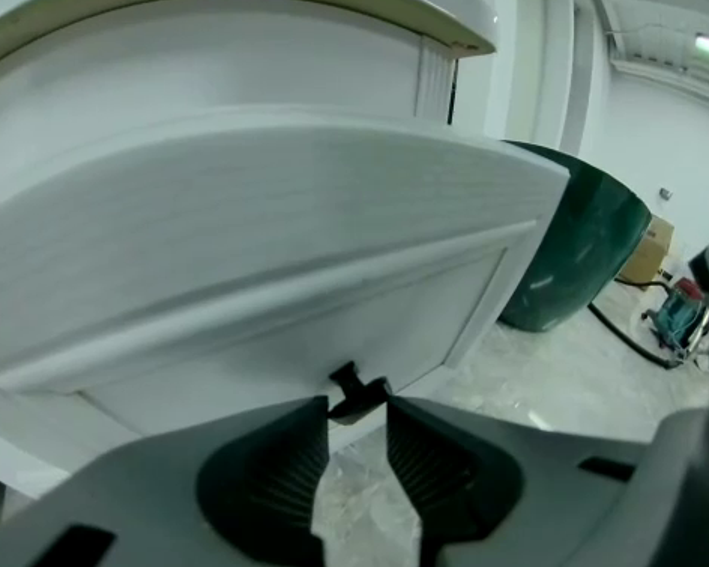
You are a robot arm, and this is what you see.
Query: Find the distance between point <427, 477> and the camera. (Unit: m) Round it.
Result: 0.06 m
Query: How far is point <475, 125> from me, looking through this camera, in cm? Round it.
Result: 85 cm
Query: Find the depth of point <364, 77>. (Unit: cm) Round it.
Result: 14 cm
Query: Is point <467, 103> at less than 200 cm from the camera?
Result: Yes
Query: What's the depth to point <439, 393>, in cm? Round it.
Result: 61 cm
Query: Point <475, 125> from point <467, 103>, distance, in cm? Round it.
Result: 12 cm
